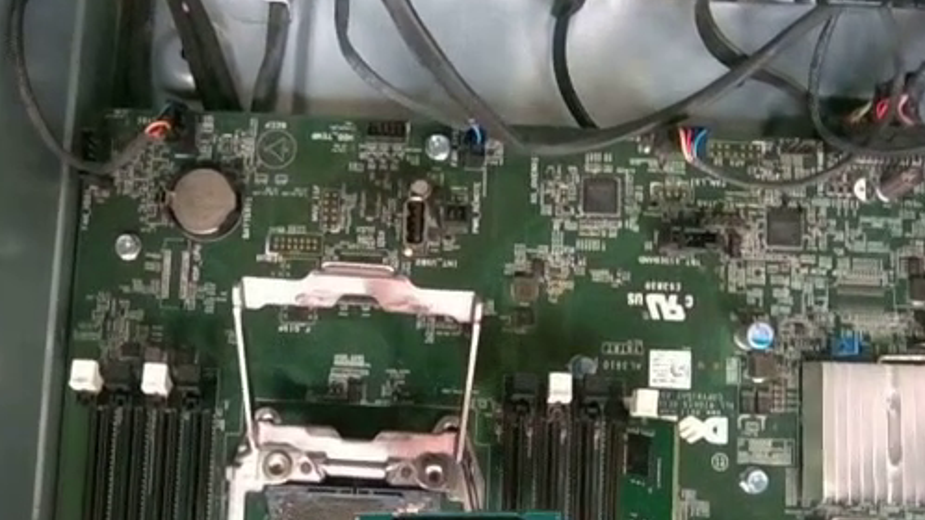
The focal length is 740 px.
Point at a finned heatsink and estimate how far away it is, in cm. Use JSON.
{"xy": [885, 435], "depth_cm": 21.3}
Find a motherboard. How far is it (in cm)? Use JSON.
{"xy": [606, 273], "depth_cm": 22.8}
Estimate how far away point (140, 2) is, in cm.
24.9
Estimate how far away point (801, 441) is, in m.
0.224
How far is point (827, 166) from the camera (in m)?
0.232
